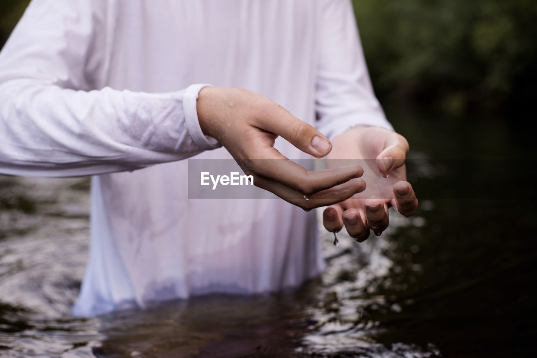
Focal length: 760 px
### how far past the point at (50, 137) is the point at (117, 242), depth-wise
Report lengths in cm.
25.4

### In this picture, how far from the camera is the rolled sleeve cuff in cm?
81.4

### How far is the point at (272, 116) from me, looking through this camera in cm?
78.2

